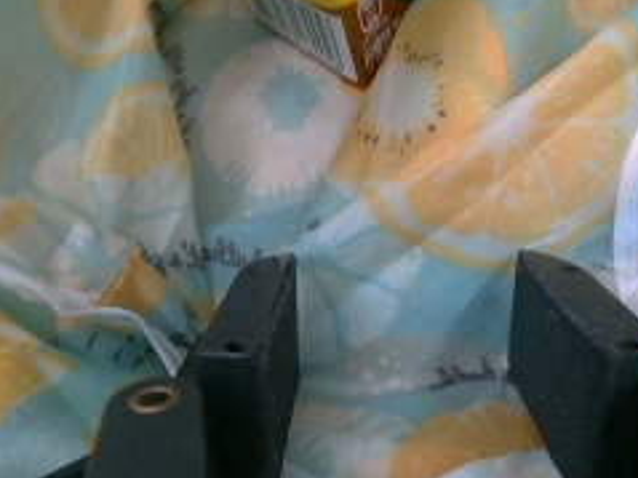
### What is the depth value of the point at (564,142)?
12.0 cm

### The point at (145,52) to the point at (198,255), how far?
5.7 cm

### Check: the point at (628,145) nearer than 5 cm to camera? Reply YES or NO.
NO

